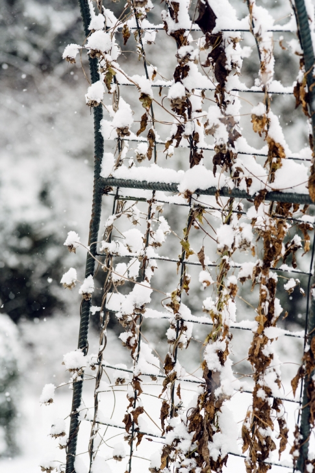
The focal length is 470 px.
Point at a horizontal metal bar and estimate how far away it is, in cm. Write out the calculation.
Location: (211, 264)
Edges: (96, 254), (310, 273)
Size in pixels = √((310 − 96)² + (273 − 254)²) = 215 px
True size ≈ 48.0 cm
Depth = focal length × true size / size in pixels = 470 × 48.0 / 215 = 104.9 cm
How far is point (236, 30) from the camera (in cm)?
93.8
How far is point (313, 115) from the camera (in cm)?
88.0
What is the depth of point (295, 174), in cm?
95.5
